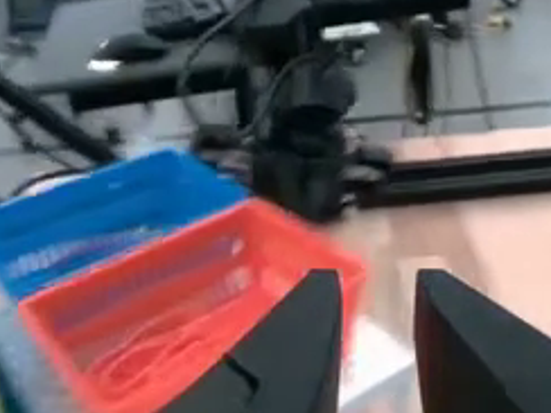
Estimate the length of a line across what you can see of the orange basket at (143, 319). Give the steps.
True size ≈ 15.4 cm
Edge pixels: (59, 376), (343, 253)
Size in the image = √((343 − 59)² + (376 − 253)²) = 309 px
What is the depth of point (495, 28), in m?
4.286
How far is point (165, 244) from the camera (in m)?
0.420
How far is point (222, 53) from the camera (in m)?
1.195
